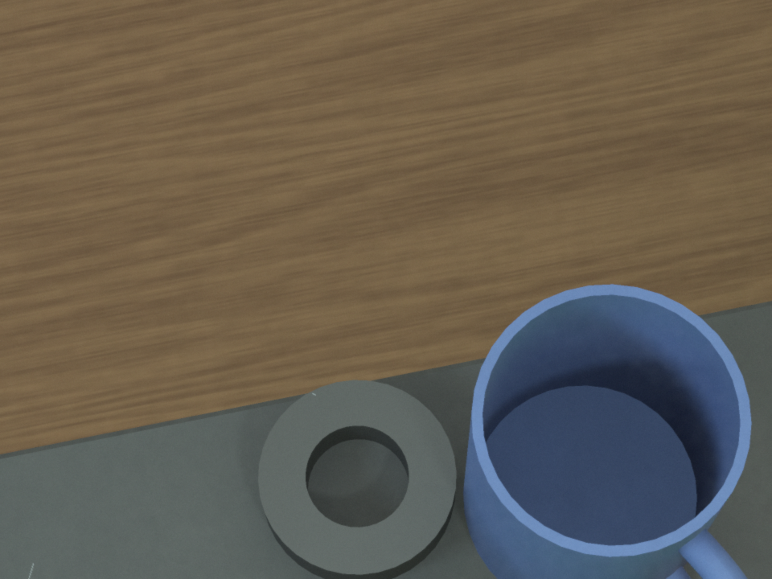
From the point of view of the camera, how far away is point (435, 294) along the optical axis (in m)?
1.584

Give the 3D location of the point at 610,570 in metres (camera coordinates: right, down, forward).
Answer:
(0.062, 0.078, 0.660)

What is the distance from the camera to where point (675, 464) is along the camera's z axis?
750 mm

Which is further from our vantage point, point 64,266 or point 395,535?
point 64,266

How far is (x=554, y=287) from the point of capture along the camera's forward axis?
1.584 metres

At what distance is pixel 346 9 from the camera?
1.642 metres

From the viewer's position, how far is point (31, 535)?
75.0cm

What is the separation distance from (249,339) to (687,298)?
29.1 centimetres

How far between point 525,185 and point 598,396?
855 millimetres

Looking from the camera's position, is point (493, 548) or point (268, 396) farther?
point (268, 396)

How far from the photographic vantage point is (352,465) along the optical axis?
2.477ft

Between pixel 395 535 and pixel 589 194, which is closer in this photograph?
pixel 395 535

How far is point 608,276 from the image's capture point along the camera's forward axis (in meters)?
1.586

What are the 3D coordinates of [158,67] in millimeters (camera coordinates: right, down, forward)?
(-156, -152, 1632)

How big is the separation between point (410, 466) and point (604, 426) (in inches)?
2.56

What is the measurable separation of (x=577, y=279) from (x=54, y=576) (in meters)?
0.876

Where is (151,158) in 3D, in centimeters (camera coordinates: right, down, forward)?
(-15.9, -8.8, 161.3)

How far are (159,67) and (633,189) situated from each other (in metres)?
0.334

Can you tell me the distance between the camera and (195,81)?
1.628 metres

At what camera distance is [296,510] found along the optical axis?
2.401 ft

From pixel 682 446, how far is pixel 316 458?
115 mm
